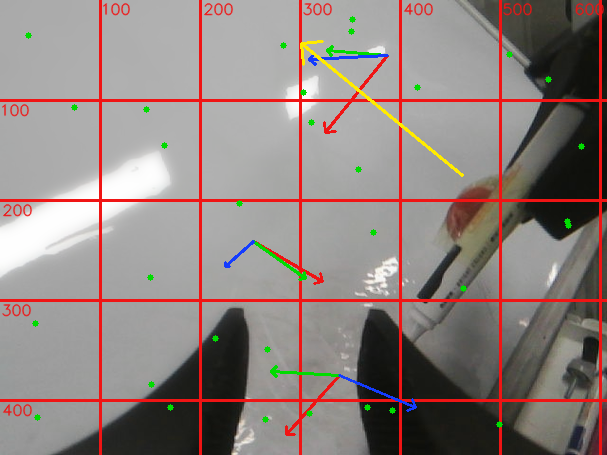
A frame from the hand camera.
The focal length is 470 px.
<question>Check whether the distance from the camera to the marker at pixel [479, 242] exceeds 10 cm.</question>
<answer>Yes</answer>
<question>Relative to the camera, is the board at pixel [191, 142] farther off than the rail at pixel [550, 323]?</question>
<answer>No</answer>
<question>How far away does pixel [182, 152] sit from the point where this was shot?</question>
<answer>Looks like 30.5 cm.</answer>
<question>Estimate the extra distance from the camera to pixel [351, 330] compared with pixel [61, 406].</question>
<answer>8.1 cm more distance.</answer>
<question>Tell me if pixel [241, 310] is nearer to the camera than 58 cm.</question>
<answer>Yes</answer>
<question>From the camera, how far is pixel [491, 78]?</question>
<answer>Around 53.7 cm.</answer>
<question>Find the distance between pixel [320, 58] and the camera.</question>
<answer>About 42.0 cm from the camera.</answer>
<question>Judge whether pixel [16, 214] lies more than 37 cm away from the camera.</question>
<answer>No</answer>
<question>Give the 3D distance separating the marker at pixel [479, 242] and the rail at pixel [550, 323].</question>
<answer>That's roughly 21.3 cm.</answer>
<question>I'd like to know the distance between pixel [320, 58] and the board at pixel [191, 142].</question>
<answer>~16.7 cm</answer>
